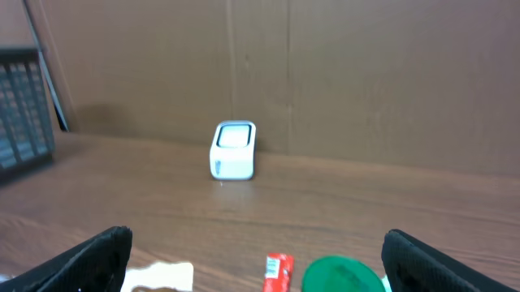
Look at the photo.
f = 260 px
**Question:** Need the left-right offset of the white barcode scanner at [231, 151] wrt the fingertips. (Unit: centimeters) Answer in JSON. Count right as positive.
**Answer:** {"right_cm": -5.5}

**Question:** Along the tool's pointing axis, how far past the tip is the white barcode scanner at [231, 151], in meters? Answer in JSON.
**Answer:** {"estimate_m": 0.414}

